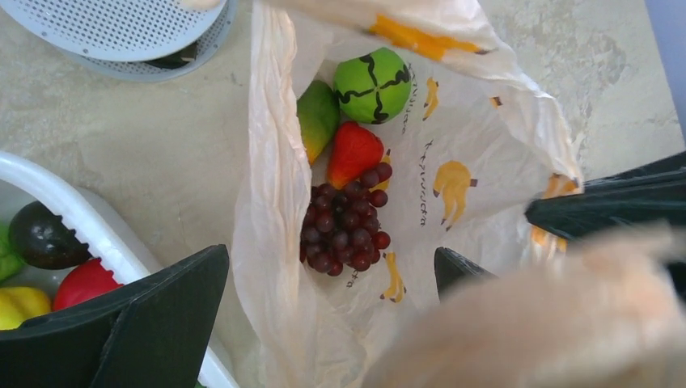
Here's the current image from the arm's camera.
> Determine the axial distance between the fingertips and the green ball near [372, 84].
Approx. 8.8 inches
> How much distance separates the camera from the green-orange mango near [317, 119]?
Approx. 13.7 inches
> Is the gripper more to the left than the green-orange mango near [317, 119] is? Return a boolean.
False
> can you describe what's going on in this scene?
the camera is looking down into an open whitish plastic bag with yellow banana prints, which holds a bunch of dark red grapes, a red fruit, a green and orange mango and a green ball with dark lines. to the left there's a white basket with more colorful produce-like items, and a grey-white perforated item sits at the top left. it's all on a beige stone-like surface, with dark gripper parts showing at the edges.
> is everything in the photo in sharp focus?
no, the pale shape at the bottom right is quite blurry.
> Lateral shift needed to align the end effector with the green ball near [372, 84]?
Right by 1.3 inches
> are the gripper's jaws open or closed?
they look open, with a wide gap between the dark jaws.
